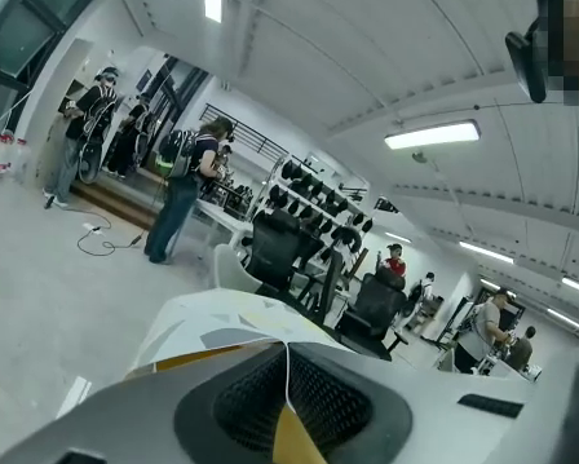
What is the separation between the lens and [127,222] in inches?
85.84

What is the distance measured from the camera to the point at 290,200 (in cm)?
296.5

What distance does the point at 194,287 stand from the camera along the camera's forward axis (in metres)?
1.814

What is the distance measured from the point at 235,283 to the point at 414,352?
4.078 meters

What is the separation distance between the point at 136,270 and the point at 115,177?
2697 mm

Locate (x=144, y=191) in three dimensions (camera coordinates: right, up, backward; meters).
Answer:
(-2.686, 0.780, -3.129)

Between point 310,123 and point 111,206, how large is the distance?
3.481 metres

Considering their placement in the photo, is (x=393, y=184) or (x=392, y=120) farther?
(x=393, y=184)

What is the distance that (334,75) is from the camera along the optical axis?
6.731ft

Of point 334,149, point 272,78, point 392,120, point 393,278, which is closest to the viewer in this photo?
point 393,278

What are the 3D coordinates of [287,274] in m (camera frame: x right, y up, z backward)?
(-0.019, -0.405, -1.819)

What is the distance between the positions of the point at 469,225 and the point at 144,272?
5.369 m

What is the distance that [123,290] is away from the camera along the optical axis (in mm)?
1182

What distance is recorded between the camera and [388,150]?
2983mm

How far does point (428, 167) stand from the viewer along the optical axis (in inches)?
105.80

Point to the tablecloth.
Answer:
(219, 322)

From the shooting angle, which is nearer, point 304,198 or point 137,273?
point 137,273

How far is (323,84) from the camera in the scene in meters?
2.303
